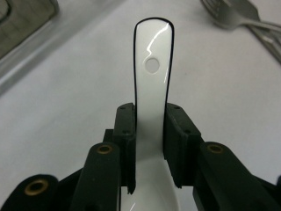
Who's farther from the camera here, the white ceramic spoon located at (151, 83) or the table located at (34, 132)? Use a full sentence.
Of the white ceramic spoon located at (151, 83) and the table located at (34, 132), the one with the larger depth is the table.
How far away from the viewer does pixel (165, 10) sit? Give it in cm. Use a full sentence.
From where the picture was taken, pixel (165, 10) is about 18 centimetres away.
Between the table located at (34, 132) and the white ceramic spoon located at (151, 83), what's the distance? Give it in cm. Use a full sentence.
The real-world distance between the table located at (34, 132) and the white ceramic spoon located at (151, 83) is approximately 10 centimetres.
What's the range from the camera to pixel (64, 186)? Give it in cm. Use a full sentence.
The camera sees pixel (64, 186) at a depth of 6 centimetres.
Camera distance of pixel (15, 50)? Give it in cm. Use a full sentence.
Along the camera's viewing axis, pixel (15, 50) is 15 centimetres out.
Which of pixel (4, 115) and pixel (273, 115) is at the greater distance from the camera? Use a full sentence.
Of the pair pixel (4, 115) and pixel (273, 115), the one farther out is pixel (273, 115).
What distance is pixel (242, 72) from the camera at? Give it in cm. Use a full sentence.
In camera coordinates, pixel (242, 72) has a depth of 18 centimetres.
